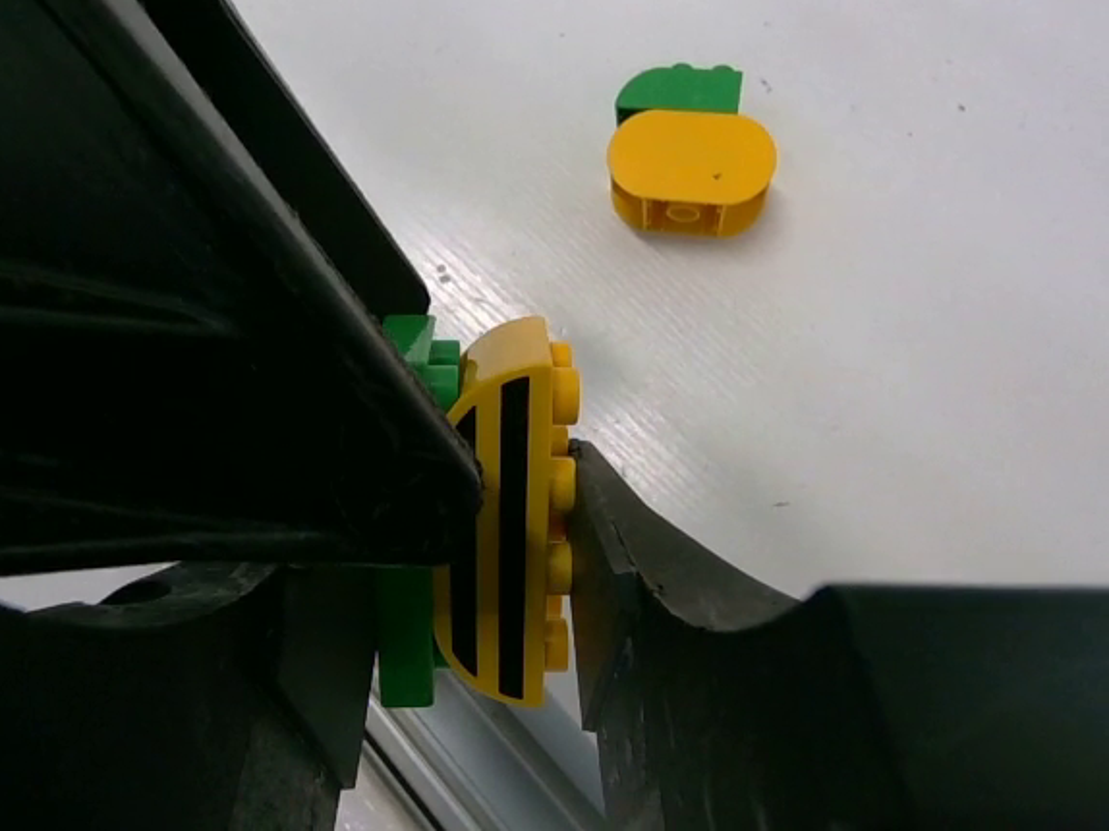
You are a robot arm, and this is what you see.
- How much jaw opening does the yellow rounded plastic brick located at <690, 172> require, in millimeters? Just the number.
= 60
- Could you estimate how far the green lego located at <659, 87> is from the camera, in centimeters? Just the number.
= 29.7
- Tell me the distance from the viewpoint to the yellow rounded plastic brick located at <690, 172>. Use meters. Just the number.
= 0.285
